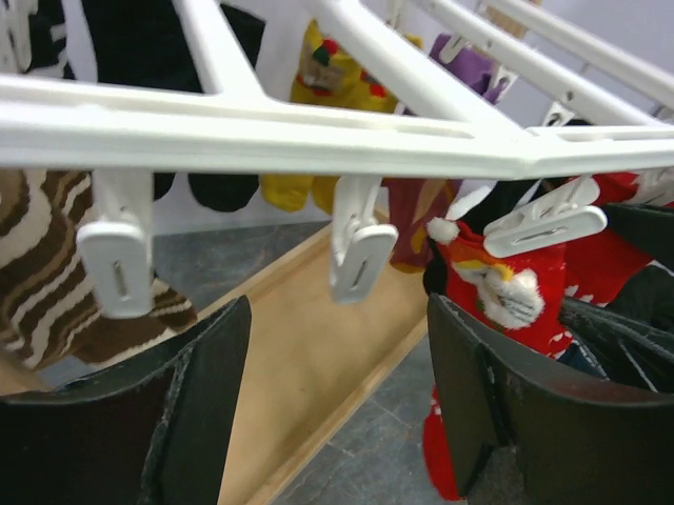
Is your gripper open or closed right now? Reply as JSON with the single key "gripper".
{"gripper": "open"}

Checking: how far is pixel (384,428) from my camera right now, in centimetres? No need to be exact. Tell me briefly.
56 centimeters or so.

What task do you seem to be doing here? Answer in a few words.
Handling socks on a drying rack

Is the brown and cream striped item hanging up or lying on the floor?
The brown and cream striped item is hanging up.

